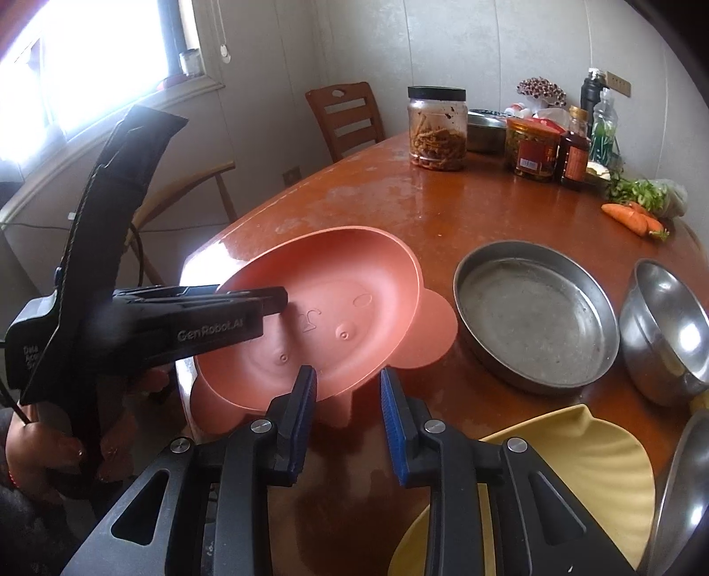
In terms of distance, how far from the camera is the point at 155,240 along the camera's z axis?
74.4 centimetres

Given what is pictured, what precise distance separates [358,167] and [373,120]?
96.0cm

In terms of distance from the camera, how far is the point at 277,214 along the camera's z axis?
1.085 ft

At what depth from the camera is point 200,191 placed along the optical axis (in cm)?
81.7

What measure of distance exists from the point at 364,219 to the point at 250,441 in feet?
0.86

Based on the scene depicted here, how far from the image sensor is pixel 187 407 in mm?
158

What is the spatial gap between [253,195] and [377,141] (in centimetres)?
65.8

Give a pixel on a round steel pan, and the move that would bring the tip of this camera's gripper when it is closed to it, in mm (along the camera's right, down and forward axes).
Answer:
(532, 310), offset (140, -31, 48)

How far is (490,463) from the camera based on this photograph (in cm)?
6.2

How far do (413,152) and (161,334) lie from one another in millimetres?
440

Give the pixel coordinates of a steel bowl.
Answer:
[669, 328]

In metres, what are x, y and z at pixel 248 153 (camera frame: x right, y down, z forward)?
(-0.419, -0.620, 0.960)

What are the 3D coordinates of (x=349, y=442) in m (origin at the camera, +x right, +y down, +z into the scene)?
(0.000, 0.076, 0.136)

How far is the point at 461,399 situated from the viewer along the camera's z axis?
143 mm

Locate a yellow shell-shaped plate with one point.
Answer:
[576,479]

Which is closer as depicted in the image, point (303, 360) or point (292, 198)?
point (303, 360)

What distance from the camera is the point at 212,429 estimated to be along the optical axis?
0.11 meters

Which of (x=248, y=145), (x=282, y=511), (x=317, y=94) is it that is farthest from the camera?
(x=248, y=145)

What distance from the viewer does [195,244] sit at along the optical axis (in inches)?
35.30

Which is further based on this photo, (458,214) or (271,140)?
(271,140)
